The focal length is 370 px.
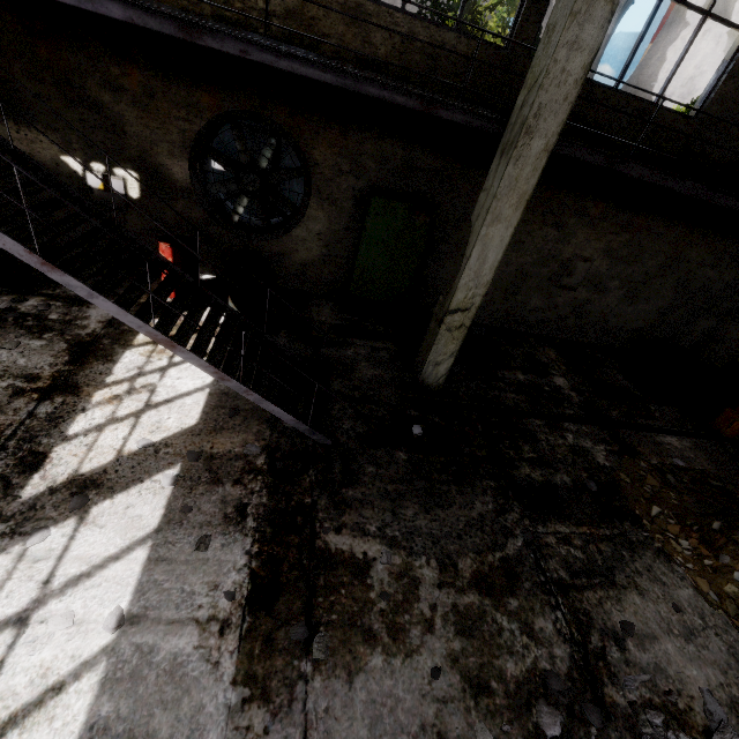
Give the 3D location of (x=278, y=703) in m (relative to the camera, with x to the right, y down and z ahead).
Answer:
(-0.70, 2.57, 2.85)

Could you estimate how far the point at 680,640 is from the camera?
13.3 ft

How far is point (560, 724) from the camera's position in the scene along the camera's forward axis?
3.18 meters

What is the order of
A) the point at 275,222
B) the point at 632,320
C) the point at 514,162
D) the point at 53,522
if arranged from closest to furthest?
the point at 53,522, the point at 514,162, the point at 275,222, the point at 632,320

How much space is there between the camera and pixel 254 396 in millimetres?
4395

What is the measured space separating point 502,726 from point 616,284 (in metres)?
9.33

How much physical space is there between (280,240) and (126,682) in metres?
7.06

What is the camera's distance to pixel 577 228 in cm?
816

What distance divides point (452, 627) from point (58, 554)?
144 inches

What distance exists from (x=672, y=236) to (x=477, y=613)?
368 inches

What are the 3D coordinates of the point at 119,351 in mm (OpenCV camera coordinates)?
(-3692, -264, 5457)

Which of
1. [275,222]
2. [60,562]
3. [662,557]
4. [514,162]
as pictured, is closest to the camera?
[60,562]

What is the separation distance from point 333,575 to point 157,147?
7.44 m

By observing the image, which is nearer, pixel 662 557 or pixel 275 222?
pixel 662 557

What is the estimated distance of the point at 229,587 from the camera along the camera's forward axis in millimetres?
3389

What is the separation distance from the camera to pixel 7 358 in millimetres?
4848

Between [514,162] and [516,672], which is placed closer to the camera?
[516,672]

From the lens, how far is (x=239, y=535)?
3779 millimetres

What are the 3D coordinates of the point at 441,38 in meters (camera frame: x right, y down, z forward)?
(1.17, -5.38, 6.01)

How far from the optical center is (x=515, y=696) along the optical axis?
10.7 feet

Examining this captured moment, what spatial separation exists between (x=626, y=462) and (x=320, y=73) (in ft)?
24.0

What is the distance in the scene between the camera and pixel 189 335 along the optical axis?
412cm

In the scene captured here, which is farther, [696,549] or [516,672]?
[696,549]
